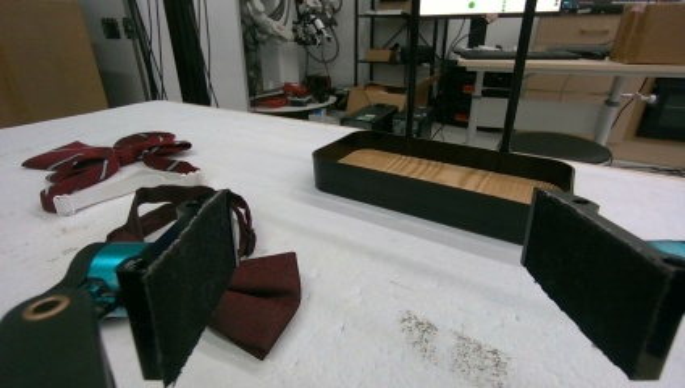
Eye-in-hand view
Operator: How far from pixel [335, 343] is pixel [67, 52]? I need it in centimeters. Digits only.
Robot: 204.6
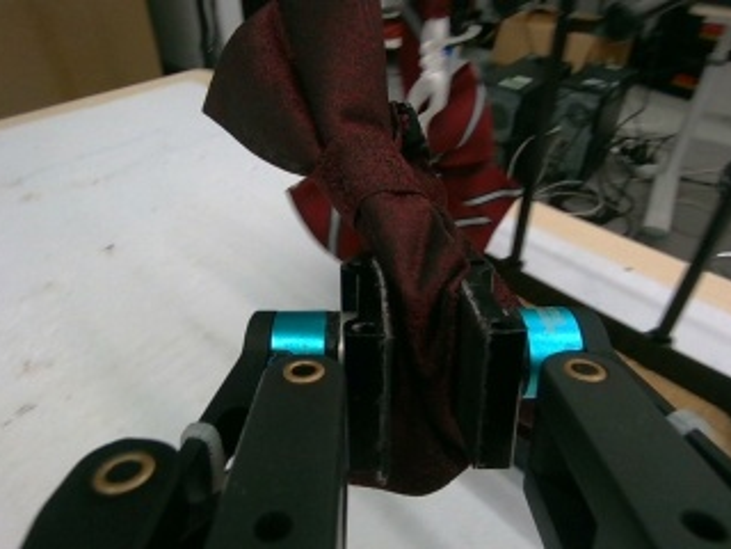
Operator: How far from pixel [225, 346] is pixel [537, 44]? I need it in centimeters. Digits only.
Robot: 241.8
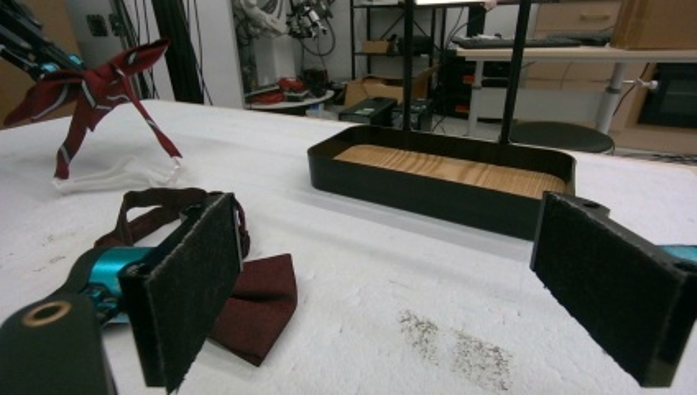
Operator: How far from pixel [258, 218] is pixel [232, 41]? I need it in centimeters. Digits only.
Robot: 241.5
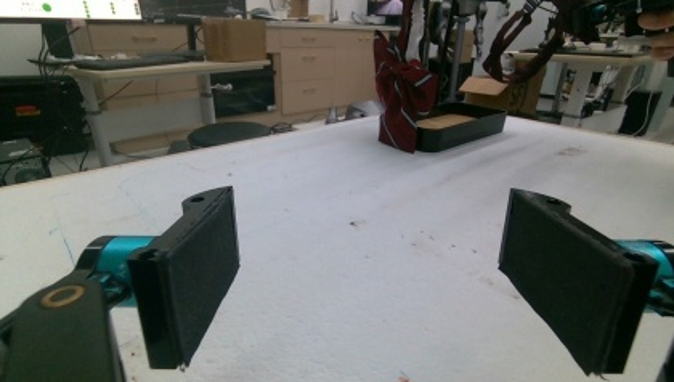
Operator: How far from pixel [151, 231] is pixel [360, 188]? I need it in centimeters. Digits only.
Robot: 17.8
